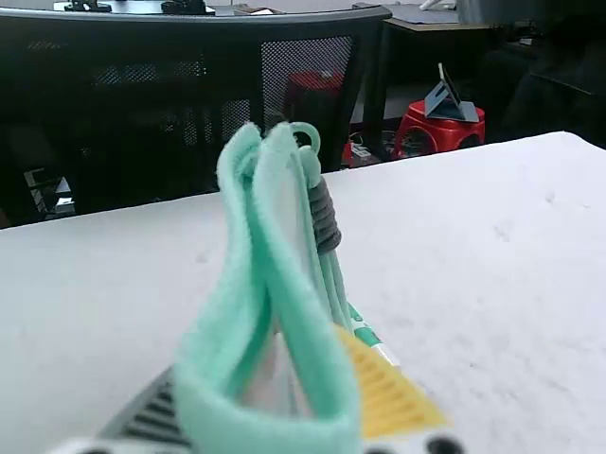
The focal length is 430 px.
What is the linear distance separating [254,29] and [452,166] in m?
0.320

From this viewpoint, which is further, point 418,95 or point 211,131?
point 418,95

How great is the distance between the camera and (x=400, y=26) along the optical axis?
5.803 feet

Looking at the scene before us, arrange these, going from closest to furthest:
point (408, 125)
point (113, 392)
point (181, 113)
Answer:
1. point (113, 392)
2. point (181, 113)
3. point (408, 125)

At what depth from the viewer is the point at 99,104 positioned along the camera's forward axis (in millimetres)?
540

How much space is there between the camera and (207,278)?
0.388 m

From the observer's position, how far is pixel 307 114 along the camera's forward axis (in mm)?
693

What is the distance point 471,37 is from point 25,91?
74.98 inches

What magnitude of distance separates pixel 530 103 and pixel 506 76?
259mm

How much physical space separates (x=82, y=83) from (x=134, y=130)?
90mm

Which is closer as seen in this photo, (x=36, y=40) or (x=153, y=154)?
(x=36, y=40)

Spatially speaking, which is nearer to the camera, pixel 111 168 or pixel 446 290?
pixel 446 290

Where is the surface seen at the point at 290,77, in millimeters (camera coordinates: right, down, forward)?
(-21, -225, 638)

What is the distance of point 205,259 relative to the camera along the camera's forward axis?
0.410 meters

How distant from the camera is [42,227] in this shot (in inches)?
17.79

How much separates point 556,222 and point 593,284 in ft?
0.350

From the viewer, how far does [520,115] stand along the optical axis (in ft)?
5.198

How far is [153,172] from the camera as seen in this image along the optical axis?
63.5 cm

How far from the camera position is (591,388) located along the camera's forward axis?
30.7 centimetres

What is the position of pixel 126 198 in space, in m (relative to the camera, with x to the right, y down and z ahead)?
(-0.268, -0.045, 0.644)

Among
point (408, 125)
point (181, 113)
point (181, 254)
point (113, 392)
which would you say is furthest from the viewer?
point (408, 125)

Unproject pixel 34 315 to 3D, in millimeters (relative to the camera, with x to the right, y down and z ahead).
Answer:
(-222, 72, 353)

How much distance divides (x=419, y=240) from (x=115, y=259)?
303 mm
